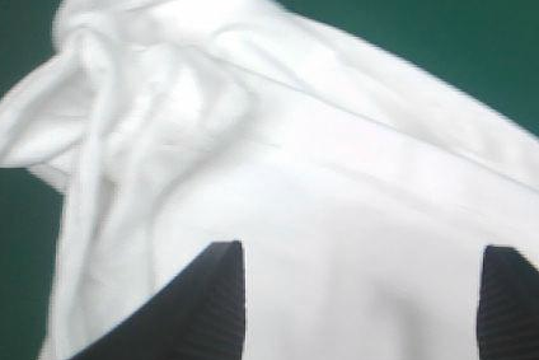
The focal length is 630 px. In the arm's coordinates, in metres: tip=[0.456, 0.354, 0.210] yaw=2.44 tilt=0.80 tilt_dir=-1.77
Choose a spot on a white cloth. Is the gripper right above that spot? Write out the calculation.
White cloth: pixel (196, 115)
Spot straight below the gripper: (494, 309)
Error right in the picture: about -0.115 m
Error up in the picture: about 0.077 m
Picture right, in the arm's axes = (cos(yaw), sin(yaw)) = (cos(2.44), sin(2.44)) = (-0.764, 0.645)
Picture up, in the arm's axes = (-sin(yaw), cos(yaw)) = (-0.645, -0.764)
Move = error right * picture right + error up * picture up = -0.115 * (-0.764, 0.645) + 0.077 * (-0.645, -0.764) = (0.038, -0.133) m
Goal = tip + move = (0.456, 0.354) + (0.038, -0.133) = (0.494, 0.221) m
Distance to move = sqrt(0.038^2 + (-0.133)^2) = 0.138 m
Lined up (within 0.02 m)? 0.138 >= 0.02, so no
